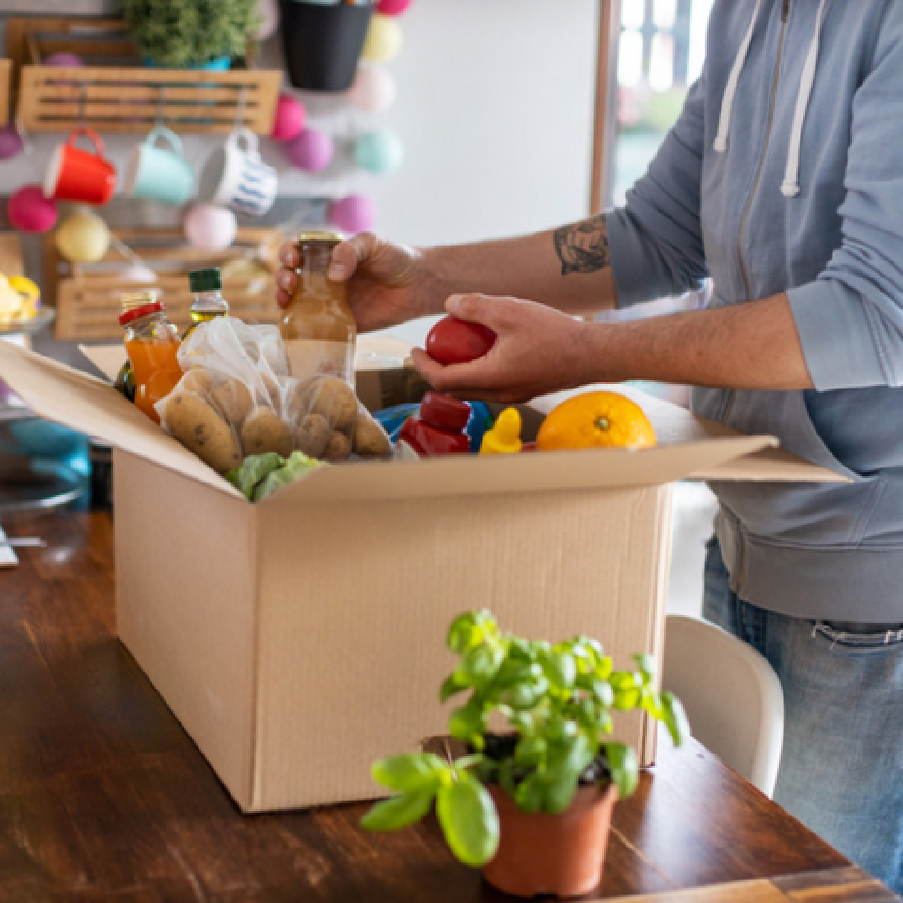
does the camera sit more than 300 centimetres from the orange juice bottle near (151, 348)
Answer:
no
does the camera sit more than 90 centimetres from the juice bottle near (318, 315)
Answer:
yes
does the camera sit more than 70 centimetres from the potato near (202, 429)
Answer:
yes
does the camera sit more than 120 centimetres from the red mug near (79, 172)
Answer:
yes
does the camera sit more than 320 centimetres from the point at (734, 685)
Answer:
no
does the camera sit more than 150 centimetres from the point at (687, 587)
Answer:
yes
